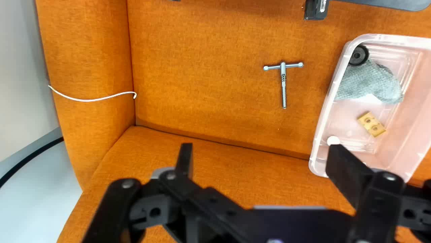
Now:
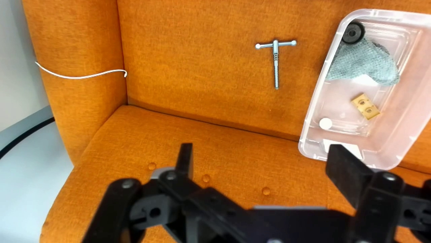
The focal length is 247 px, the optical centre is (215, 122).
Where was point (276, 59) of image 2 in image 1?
[283, 80]
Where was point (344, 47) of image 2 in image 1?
[349, 68]
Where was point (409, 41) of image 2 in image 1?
[410, 62]
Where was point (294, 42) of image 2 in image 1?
[301, 64]
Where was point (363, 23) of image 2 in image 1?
[367, 45]
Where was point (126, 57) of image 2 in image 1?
[136, 79]
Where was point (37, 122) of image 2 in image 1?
[42, 144]
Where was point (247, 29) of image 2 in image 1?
[256, 52]
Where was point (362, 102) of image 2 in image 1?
[368, 120]
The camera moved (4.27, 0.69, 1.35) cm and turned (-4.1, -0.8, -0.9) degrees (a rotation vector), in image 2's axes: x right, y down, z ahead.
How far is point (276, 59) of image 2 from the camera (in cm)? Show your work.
In image 1: (283, 80)
Lens distortion: small
Without the rotation = (283, 80) rotated by (4.1, 0.8, 0.9) degrees = (289, 62)
Shift in x = 289 - 276 = 13 px
Pixels from centre = 289 - 215 = 74 px
Depth = (focal length * move right - pixels from centre * move ahead) / shift = (247 * 4.27 - 74 * 1.35) / 13 = (1054.69 - 99.9) / 13 = 954.79 / 13 = 73.4 cm
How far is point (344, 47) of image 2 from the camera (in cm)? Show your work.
In image 1: (349, 68)
Lens distortion: small
Without the rotation = (349, 68) rotated by (4.1, 0.8, 0.9) degrees = (357, 51)
Shift in x = 357 - 344 = 13 px
Pixels from centre = 357 - 215 = 142 px
Depth = (focal length * move right - pixels from centre * move ahead) / shift = (247 * 4.27 - 142 * 1.35) / 13 = (1054.69 - 191.7) / 13 = 862.99 / 13 = 66.4 cm
